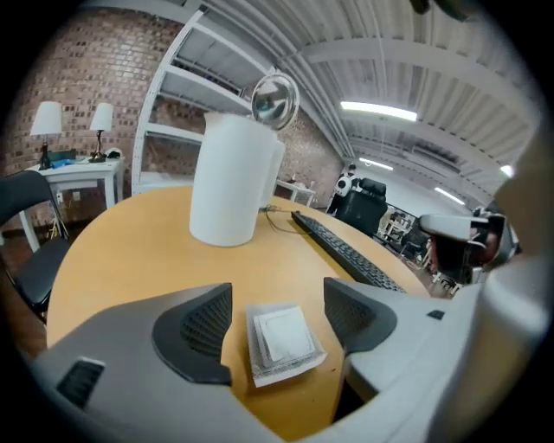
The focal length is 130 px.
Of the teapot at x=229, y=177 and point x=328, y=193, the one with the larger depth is point x=328, y=193.
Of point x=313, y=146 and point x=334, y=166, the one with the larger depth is point x=334, y=166.
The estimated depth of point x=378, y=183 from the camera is 1.29m.
